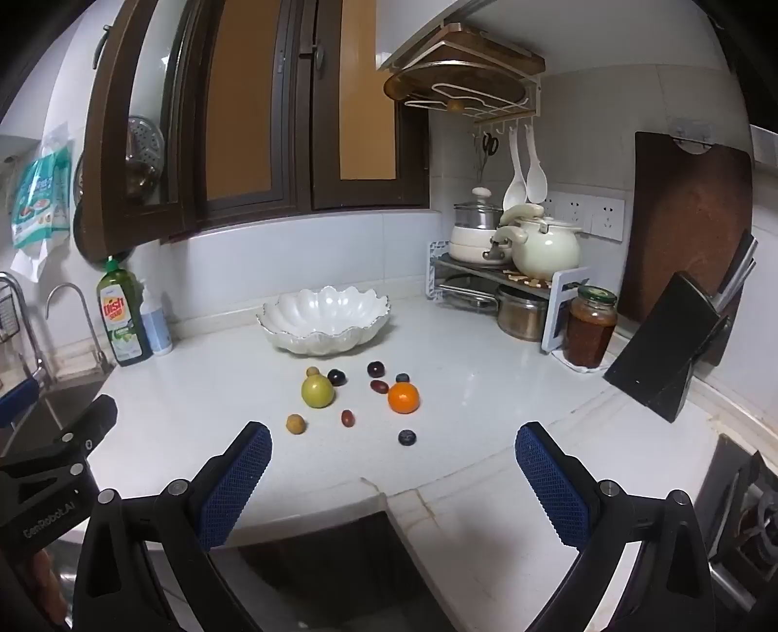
Prompt: If a hand at the photo's centre reaches for the jar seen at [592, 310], does it go right or left?
Response: right

Prompt: If you covered the left half of this photo with your hand, would most of the jar still be visible?
Response: yes

